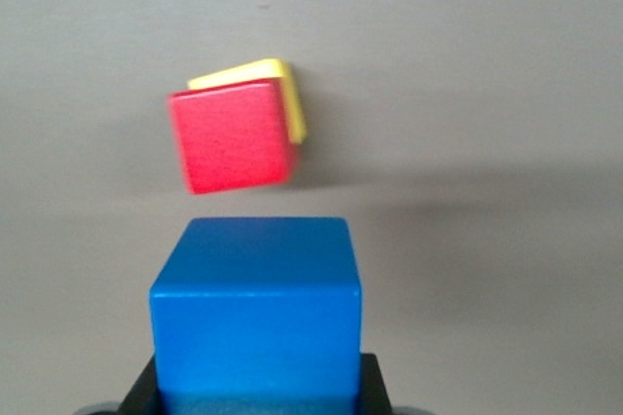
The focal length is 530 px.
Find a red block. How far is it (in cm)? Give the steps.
Location: (229, 127)
Opposite edges: (178, 145), (287, 128)
Span in the image = √((287 − 178)² + (145 − 128)²) = 110 px
Physical span ≈ 5.1 cm
Depth = focal length × physical span ÷ span in the image = 530 × 5.1 ÷ 110 = 24.6 cm
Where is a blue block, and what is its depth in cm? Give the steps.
Location: (256, 304)
Opposite edges: (154, 335), (360, 335)
Span in the image = 360 − 154 = 206 px
Physical span ≈ 5.2 cm
Depth = focal length × physical span ÷ span in the image = 530 × 5.2 ÷ 206 = 13.4 cm
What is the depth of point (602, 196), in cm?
32.7
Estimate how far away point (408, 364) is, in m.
0.367
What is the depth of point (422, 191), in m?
0.338
